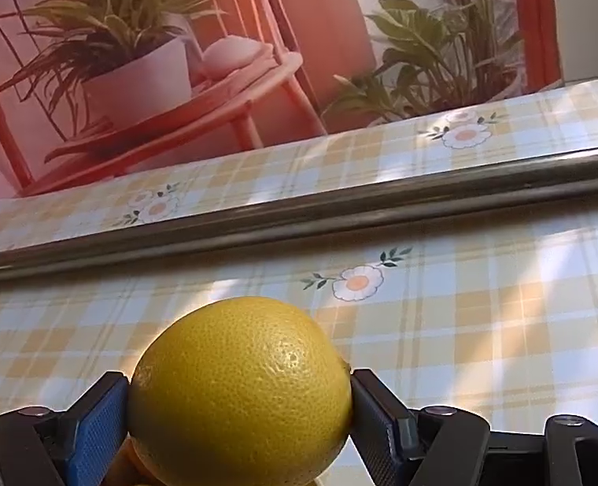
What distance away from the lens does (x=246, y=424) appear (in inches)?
4.27

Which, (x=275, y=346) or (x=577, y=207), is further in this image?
(x=577, y=207)

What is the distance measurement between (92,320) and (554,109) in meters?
0.39

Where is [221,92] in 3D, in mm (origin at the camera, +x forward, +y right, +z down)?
(765, -102, -201)

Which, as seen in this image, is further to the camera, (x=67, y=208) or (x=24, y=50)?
(x=24, y=50)

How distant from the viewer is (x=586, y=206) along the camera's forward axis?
32.5 cm

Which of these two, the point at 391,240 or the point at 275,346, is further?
the point at 391,240

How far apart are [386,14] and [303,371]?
798mm

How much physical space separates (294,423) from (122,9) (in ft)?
2.21

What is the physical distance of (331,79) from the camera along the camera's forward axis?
2.746 feet

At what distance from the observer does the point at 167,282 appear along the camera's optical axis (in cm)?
41.1

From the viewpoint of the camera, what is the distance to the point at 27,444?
0.08m

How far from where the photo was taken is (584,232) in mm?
312

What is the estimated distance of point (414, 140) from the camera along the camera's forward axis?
0.45 metres

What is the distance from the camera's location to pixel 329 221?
0.38 metres

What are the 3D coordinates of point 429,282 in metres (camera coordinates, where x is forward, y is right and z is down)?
(0.327, 0.074, 0.022)

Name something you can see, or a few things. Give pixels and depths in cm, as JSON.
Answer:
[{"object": "long metal rod", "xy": [343, 219], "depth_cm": 37.2}]

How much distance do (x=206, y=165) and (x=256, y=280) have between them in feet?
0.65
